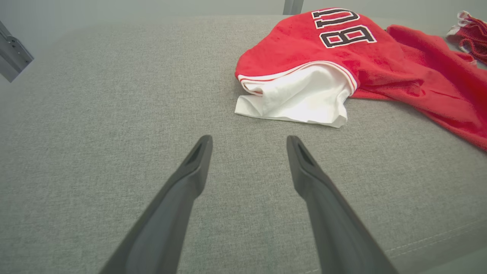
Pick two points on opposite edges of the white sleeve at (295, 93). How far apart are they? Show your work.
Physical size: about 6.1 cm
Edge pixels: (292, 121), (299, 66)
Apparent size = sqrt((299 - 292)^2 + (121 - 66)^2) = 55 px
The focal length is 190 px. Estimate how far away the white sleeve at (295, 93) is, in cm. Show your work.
Distance = focal length * physical size / apparent size = 190 * 6.1 / 55 = 21.1 cm
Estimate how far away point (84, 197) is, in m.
0.156
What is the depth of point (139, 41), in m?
0.306
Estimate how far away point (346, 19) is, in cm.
25.4
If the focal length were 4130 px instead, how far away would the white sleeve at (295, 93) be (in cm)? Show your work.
Distance = focal length * physical size / apparent size = 4130 * 6.1 / 55 = 458.1 cm
